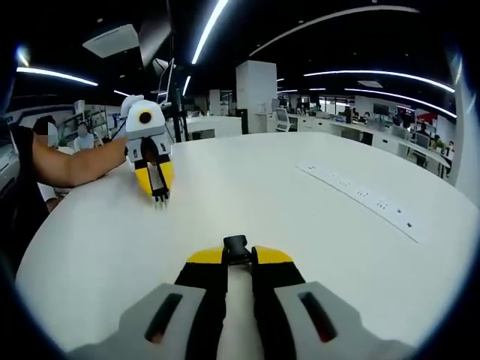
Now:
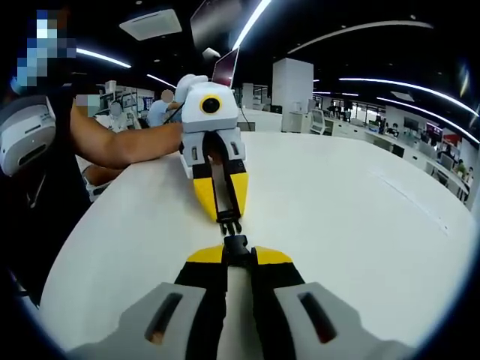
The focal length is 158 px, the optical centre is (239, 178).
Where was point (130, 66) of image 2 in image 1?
[96, 84]
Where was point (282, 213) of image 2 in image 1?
[137, 220]
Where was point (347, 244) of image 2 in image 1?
[173, 255]
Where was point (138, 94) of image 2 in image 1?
[107, 111]
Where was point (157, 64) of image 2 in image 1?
[122, 79]
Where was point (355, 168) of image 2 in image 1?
[271, 163]
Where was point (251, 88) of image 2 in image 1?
[218, 94]
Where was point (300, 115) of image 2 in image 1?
[264, 115]
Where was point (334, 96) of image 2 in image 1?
[302, 93]
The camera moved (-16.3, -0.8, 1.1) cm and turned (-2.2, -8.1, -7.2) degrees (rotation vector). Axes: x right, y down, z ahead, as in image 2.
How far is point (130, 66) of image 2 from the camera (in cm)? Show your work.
Match in image 1: (96, 84)
Lens distortion: too large to triangulate
Estimated depth ≈ 305.1 cm
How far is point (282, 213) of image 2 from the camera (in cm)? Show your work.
Match in image 1: (137, 220)
Lens distortion: too large to triangulate
Estimated depth ≈ 17.6 cm
